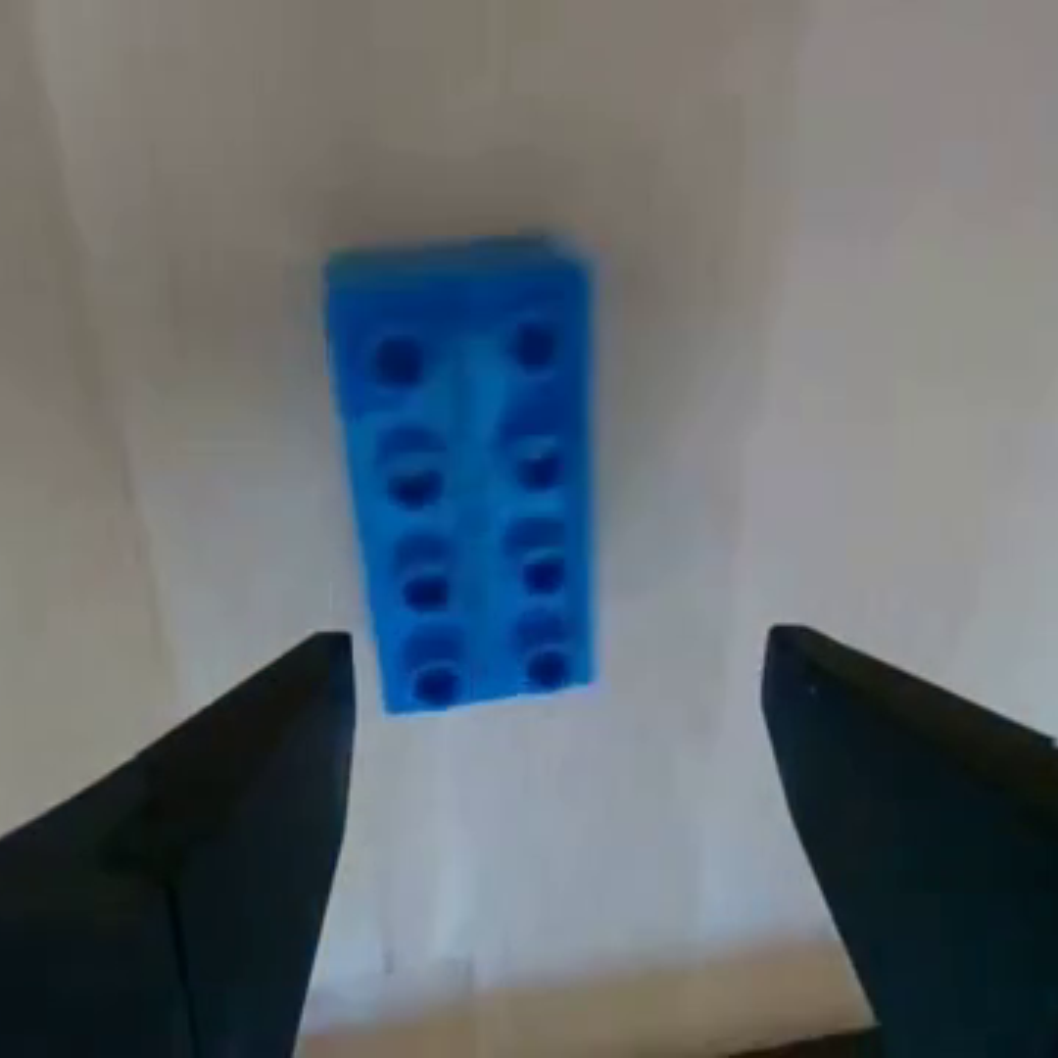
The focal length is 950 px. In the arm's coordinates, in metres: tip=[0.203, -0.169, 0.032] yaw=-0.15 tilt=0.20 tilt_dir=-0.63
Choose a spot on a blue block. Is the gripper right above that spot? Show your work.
Blue block: pixel (462, 477)
Going straight down, the gripper lands at: (501, 549)
Offset right in the image ≈ -0.006 m
Offset up in the image ≈ 0.012 m
Image right, in the arm's axes = (cos(yaw), sin(yaw)) = (cos(-0.15), sin(-0.15)) = (0.989, -0.149)
Image up, in the arm's axes = (-sin(yaw), cos(yaw)) = (0.149, 0.989)
Move = offset right × image right + offset up × image up = -0.006 × (0.989, -0.149) + 0.012 × (0.149, 0.989) = (-0.004, 0.013) m
Goal = tip + move = (0.203, -0.169) + (-0.004, 0.013) = (0.199, -0.156) m
Distance to move = √((-0.004)² + 0.013²) = 0.014 m
Lined up (within 0.02 m)? 0.014 < 0.02, so yes
